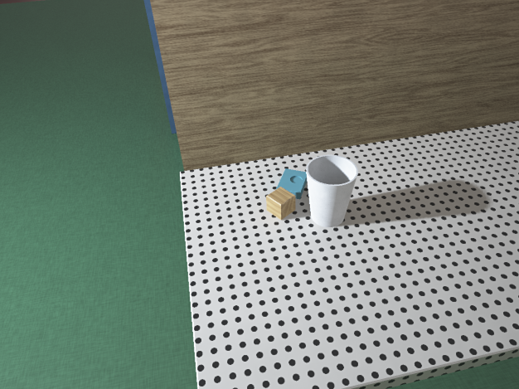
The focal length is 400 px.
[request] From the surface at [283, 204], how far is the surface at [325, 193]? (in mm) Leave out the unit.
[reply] 90
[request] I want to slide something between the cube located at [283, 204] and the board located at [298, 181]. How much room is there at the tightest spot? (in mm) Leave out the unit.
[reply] 15
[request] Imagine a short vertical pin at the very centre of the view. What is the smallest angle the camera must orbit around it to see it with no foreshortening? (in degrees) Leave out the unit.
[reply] 41
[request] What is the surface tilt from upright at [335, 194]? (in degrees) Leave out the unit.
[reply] 7
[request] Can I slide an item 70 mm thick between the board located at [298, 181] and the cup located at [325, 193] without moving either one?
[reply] No
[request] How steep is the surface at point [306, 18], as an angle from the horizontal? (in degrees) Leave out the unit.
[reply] 90
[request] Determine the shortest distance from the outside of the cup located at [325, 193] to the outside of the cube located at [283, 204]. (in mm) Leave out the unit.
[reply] 26
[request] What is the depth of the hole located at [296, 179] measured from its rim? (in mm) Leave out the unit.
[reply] 3
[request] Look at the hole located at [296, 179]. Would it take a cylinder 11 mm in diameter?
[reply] Yes
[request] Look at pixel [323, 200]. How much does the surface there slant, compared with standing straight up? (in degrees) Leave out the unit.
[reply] 7
